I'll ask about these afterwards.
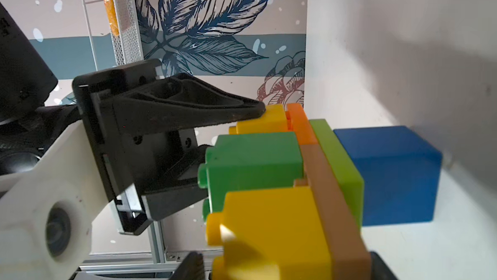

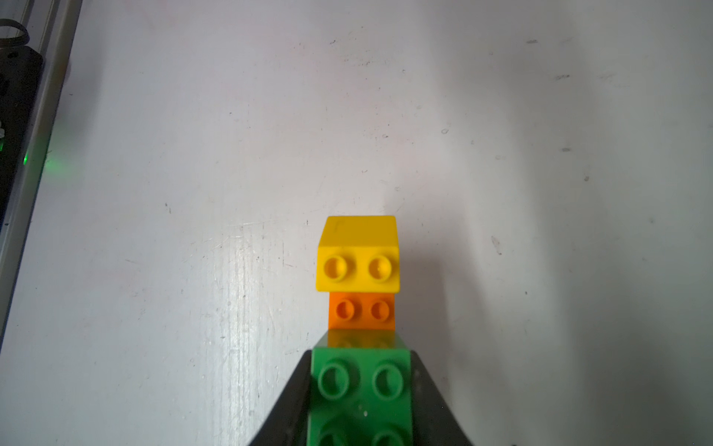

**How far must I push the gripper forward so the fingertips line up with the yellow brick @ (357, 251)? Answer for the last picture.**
About 1.6 centimetres.

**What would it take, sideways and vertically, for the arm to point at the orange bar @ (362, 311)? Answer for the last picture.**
0.2 centimetres right, then 1.4 centimetres up.

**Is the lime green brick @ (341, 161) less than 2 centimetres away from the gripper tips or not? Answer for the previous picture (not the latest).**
No.

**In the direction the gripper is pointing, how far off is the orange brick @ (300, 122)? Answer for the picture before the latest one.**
About 5.8 centimetres.

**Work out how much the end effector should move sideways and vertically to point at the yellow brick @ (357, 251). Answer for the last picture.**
0.1 centimetres left, then 3.6 centimetres up.

